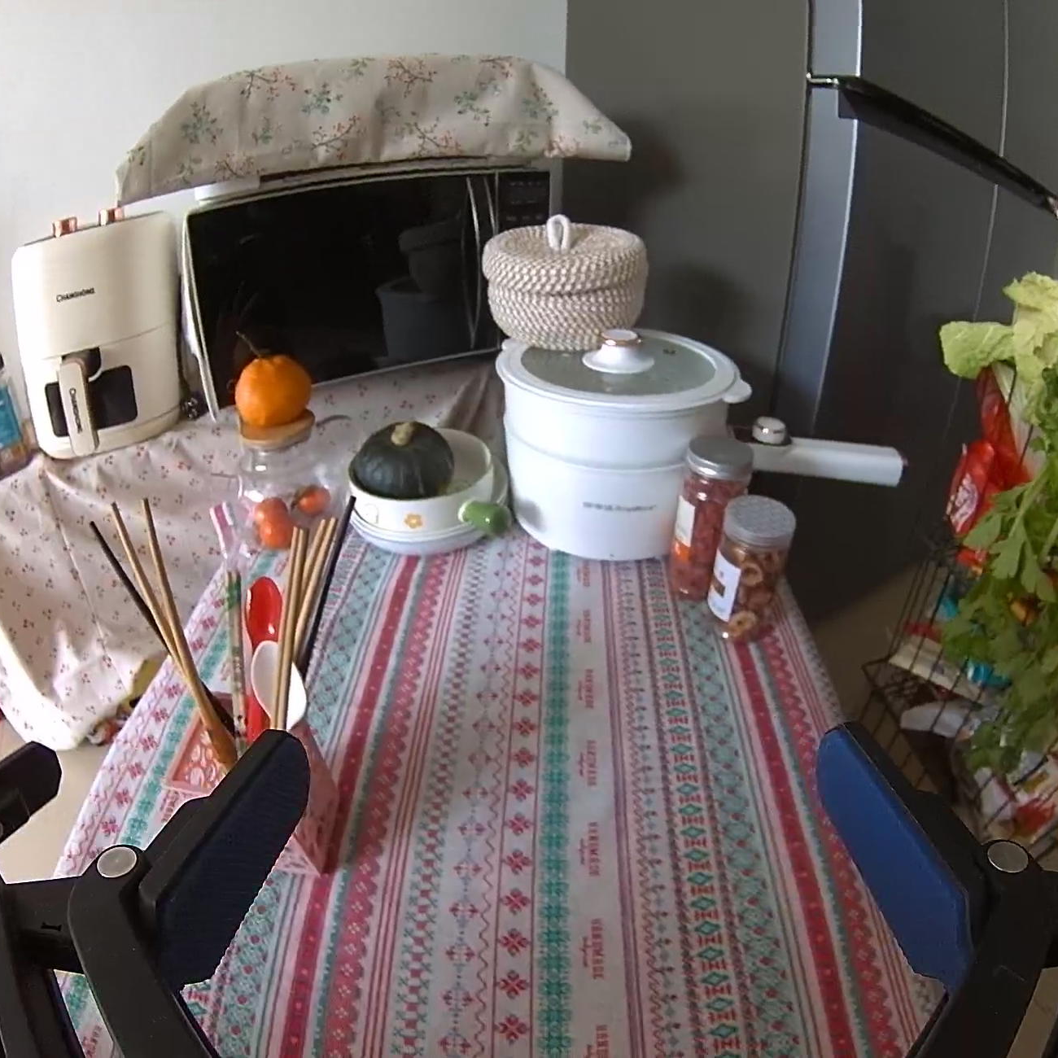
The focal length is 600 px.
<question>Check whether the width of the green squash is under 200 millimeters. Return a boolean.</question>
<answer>True</answer>
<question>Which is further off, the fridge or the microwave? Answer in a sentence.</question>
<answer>Of the pair the fridge and the microwave, the one farther out is the microwave.</answer>
